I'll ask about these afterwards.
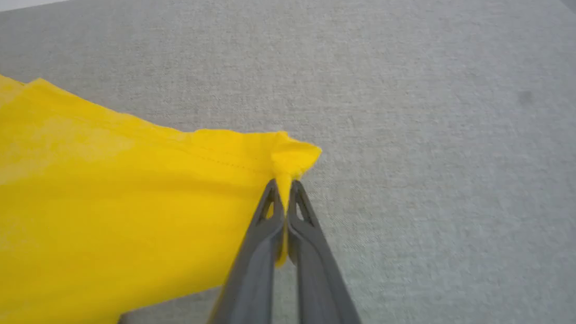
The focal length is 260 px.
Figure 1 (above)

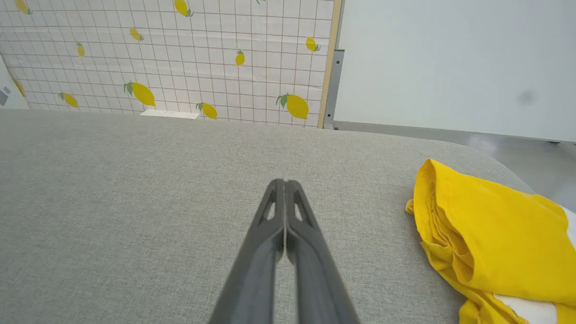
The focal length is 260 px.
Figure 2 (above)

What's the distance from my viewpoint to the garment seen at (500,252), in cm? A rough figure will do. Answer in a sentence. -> It's 22 cm away.
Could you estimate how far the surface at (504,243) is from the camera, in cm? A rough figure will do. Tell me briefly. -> Looks like 23 cm.
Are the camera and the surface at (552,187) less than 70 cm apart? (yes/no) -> No.
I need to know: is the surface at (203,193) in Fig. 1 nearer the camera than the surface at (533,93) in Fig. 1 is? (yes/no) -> Yes.
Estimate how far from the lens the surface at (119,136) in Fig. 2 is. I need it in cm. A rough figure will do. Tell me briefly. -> Close to 38 cm.
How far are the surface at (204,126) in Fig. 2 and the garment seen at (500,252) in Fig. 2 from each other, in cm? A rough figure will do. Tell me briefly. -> About 41 cm, straight-line.
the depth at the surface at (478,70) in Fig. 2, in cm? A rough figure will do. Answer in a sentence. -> The camera is 99 cm from the surface at (478,70) in Fig. 2.
